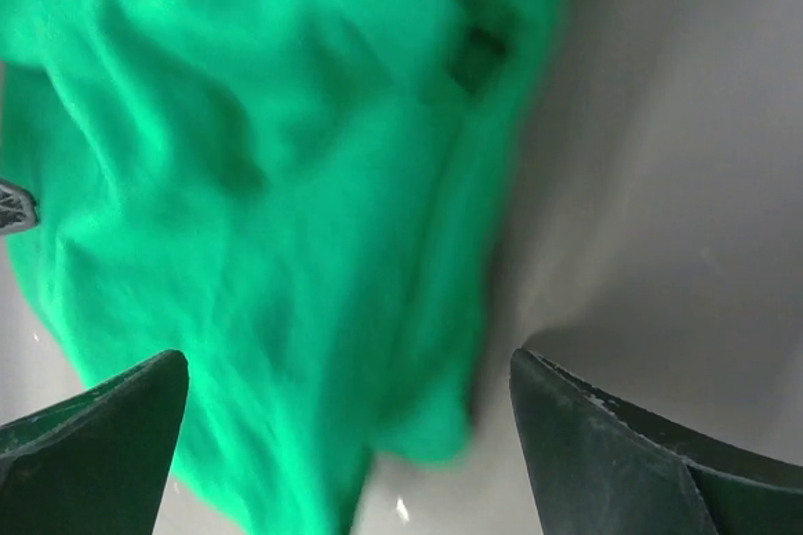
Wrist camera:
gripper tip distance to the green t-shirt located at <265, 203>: 4.8 cm.
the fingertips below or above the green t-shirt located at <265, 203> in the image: Below.
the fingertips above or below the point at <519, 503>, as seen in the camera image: Above.
